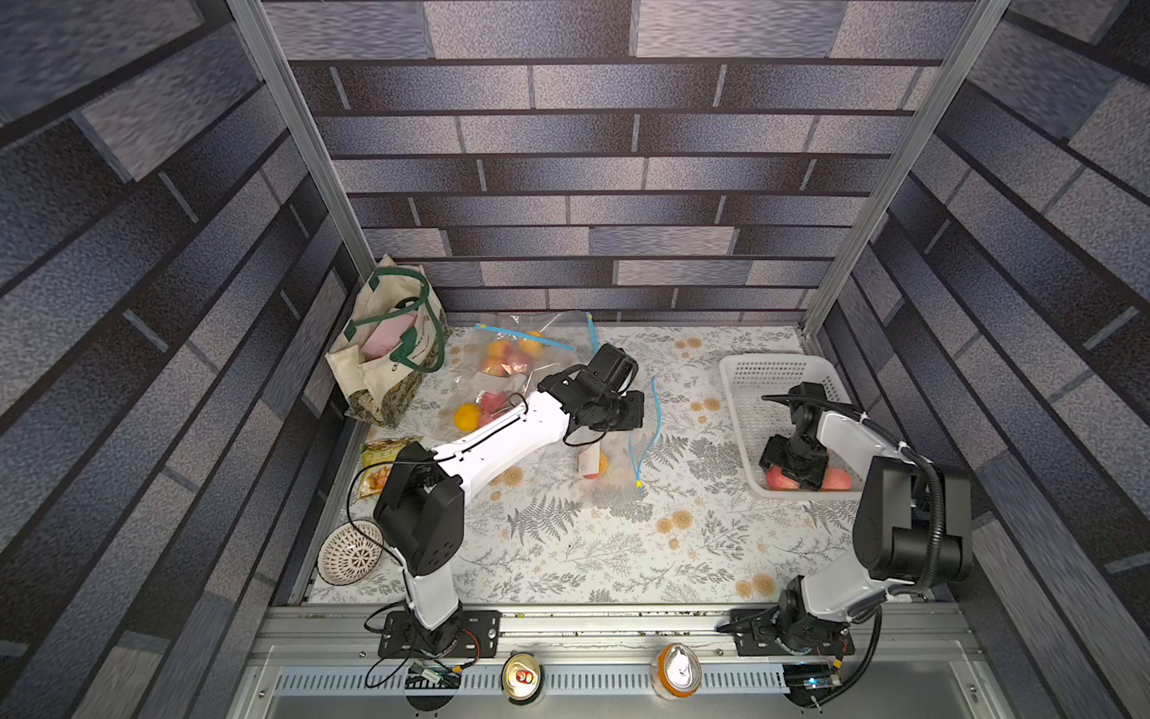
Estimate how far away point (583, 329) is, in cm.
122.4
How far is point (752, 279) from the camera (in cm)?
117.0
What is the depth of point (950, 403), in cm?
79.2
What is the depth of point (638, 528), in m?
0.877
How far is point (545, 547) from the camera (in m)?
0.854
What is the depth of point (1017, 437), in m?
0.674
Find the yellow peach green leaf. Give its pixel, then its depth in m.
(530, 346), 1.101 m
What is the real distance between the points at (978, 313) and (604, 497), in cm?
74.6
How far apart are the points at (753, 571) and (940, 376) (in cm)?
50.8
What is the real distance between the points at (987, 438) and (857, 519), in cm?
40.6
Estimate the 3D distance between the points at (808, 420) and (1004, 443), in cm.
31.3
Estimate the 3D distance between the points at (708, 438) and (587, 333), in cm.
43.2
